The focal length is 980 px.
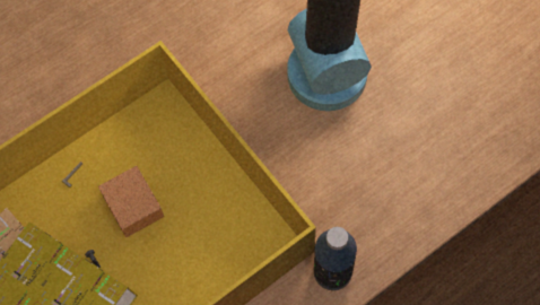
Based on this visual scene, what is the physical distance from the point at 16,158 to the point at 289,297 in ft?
1.583

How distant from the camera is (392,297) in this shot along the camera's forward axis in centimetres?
234.9

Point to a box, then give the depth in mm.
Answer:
(131,201), 1552 mm

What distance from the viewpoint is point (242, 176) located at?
1609mm

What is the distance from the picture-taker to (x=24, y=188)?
5.282 feet

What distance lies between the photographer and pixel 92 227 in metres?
1.581

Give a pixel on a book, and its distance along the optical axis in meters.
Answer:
(53,301), 1.400 meters

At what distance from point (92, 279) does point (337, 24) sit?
510 millimetres

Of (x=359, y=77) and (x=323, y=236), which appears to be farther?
(x=359, y=77)

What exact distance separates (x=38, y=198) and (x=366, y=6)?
65.2 cm

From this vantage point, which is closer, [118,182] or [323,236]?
[323,236]

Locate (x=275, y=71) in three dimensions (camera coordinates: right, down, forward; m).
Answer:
(0.009, -0.139, 1.687)

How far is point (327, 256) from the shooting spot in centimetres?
141.5

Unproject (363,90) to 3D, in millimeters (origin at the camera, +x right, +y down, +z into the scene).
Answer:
(158, -104, 1662)

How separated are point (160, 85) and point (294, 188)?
29.4 centimetres

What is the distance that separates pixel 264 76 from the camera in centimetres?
168.4

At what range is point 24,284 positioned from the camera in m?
1.427

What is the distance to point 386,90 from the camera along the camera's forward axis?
1.668m
